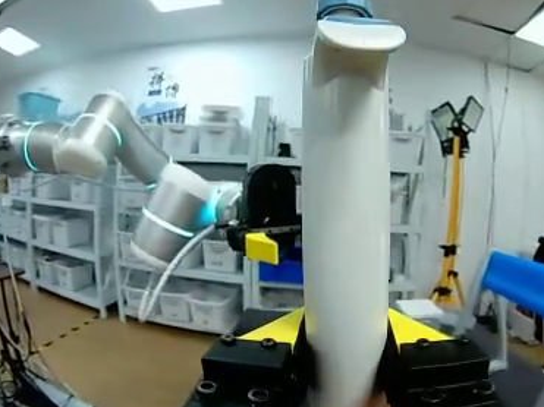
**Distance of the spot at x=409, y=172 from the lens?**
roughly 194 centimeters

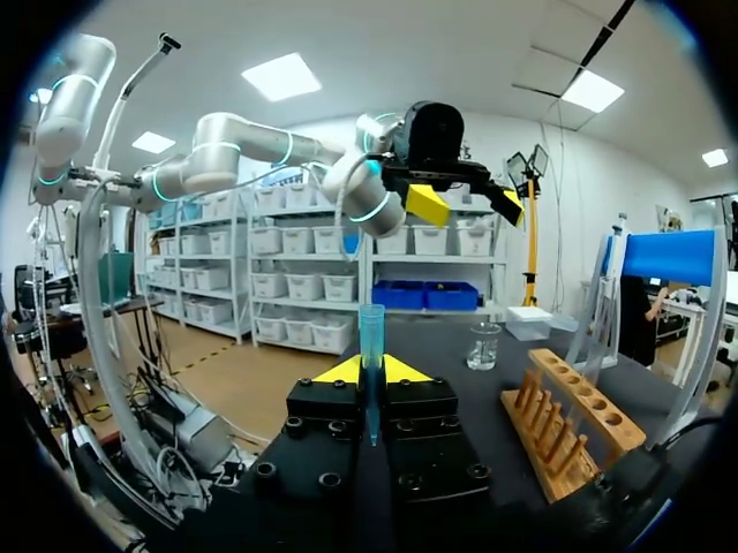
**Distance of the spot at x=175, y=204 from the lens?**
roughly 238 centimeters

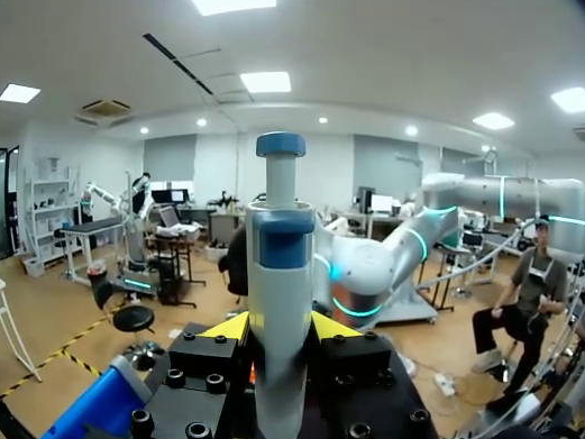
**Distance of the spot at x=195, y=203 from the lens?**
roughly 530 centimeters

